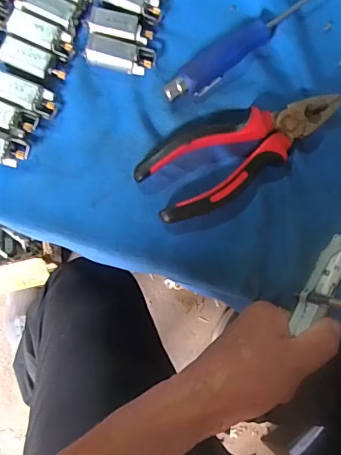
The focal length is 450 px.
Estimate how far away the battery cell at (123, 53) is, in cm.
32.0
